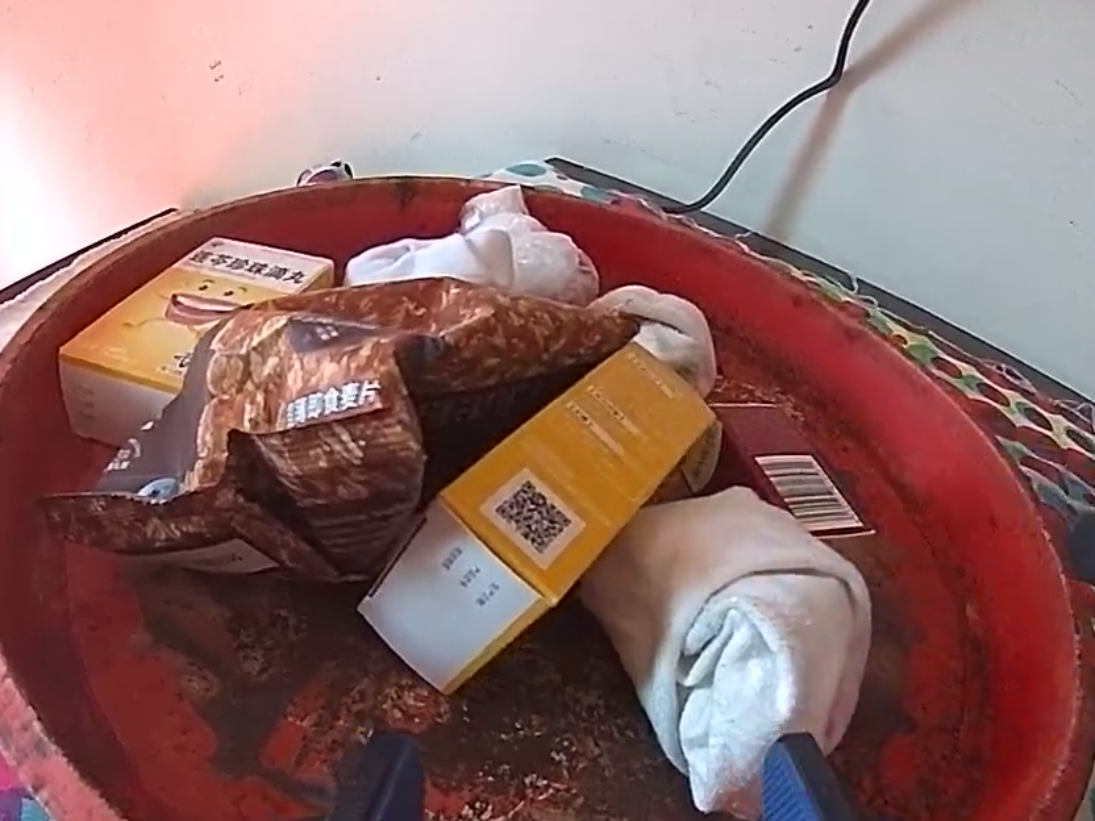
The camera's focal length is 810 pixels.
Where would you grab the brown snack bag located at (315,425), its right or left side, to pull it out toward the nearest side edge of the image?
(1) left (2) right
(1)
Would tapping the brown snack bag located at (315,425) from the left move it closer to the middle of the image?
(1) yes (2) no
(1)
